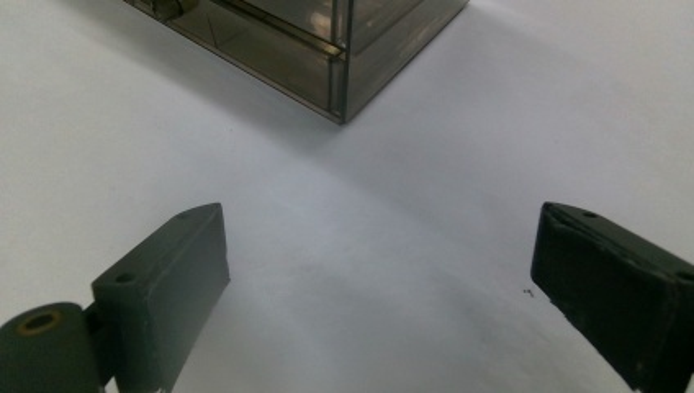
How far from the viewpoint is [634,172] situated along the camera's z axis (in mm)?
154

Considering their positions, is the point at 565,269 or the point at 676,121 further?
the point at 676,121

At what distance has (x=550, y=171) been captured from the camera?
0.500ft

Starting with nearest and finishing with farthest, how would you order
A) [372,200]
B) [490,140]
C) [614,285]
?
[614,285]
[372,200]
[490,140]

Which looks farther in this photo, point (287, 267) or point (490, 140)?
point (490, 140)

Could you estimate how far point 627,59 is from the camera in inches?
7.76

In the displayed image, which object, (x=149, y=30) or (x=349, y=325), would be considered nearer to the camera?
(x=349, y=325)

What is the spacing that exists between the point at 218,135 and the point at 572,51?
0.196m

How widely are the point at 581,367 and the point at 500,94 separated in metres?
0.124

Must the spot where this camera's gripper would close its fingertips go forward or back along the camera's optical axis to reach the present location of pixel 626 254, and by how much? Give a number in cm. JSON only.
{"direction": "back", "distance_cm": 4.5}

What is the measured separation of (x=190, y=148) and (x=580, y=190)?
0.538ft

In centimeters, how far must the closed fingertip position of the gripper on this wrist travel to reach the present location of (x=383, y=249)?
2.0

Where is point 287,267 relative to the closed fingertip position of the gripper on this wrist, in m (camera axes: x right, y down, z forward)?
(-0.029, 0.016, 0.011)

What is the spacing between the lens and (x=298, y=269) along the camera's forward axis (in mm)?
123

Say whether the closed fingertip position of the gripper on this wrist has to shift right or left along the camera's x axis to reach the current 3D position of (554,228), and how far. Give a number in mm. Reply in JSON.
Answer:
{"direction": "right", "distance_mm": 40}

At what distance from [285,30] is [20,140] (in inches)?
4.74

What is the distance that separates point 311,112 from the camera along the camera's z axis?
0.533 ft

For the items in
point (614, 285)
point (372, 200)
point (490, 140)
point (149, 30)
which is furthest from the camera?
point (149, 30)

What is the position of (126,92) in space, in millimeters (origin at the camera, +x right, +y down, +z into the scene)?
(-102, -49, 164)

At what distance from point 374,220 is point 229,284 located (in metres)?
0.056

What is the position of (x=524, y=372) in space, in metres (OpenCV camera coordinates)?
(0.055, 0.054, 0.109)

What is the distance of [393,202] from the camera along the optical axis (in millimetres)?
140

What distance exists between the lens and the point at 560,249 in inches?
3.24

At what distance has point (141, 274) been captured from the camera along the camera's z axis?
6.3 cm

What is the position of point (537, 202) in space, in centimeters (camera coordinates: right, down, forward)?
(7.8, 0.2, 14.3)

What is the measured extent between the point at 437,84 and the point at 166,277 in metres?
0.154

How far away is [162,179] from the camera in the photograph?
0.140 metres
